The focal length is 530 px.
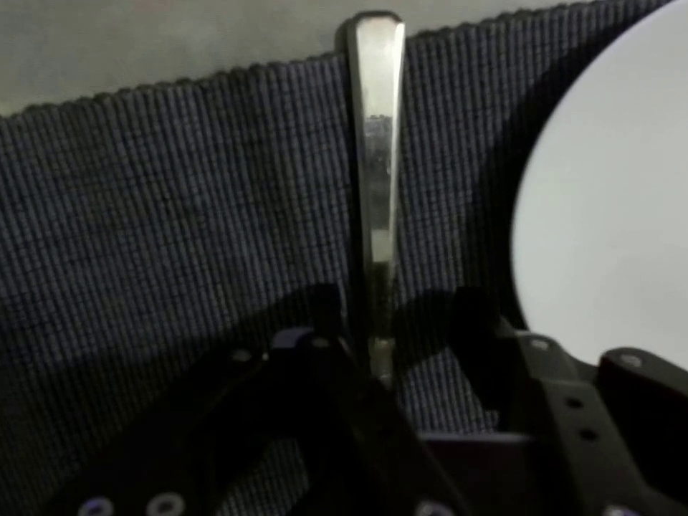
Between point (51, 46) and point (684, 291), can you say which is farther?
point (684, 291)

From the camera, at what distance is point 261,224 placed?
159mm

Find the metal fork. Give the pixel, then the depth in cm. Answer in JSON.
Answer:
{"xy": [380, 193], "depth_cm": 15.9}

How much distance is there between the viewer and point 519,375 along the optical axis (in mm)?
122

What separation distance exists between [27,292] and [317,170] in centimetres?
9.6

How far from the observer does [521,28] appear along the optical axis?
15.4 centimetres

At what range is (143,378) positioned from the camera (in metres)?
0.167

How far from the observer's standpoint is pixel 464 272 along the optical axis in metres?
0.171

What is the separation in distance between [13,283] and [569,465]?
0.502 feet

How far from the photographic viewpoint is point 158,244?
156mm

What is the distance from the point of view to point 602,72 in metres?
0.153

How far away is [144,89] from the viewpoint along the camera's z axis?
14.4 cm

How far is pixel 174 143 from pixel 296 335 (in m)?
0.067

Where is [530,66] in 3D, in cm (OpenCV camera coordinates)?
(5.4, -5.6, 15.8)

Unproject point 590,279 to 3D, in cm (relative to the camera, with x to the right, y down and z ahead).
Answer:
(7.7, 0.7, 17.0)

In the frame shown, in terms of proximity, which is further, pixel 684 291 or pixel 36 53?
pixel 684 291

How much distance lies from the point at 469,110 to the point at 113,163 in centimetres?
10.5
